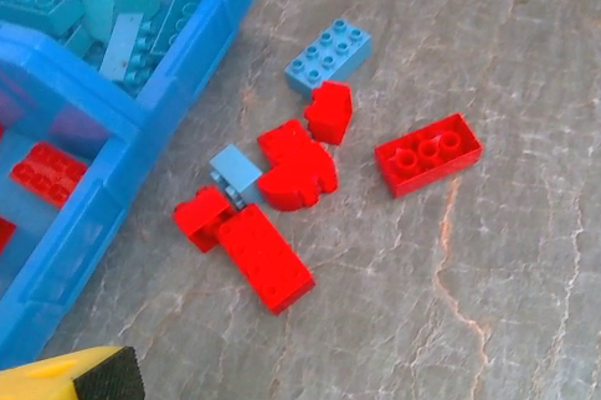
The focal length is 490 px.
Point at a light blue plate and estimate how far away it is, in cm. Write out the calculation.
Position in the image: (328, 56)
Edge pixels: (296, 90), (362, 29)
Span in pixels = √((362 - 296)² + (90 - 29)²) = 90 px
Physical span ≈ 6.8 cm
Depth = focal length · physical span / span in pixels = 490 · 6.8 / 90 = 37.0 cm
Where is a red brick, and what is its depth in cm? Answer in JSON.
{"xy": [429, 153], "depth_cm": 32.4}
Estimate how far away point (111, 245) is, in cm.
32.1
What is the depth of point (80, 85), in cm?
26.8
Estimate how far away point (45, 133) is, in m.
0.331
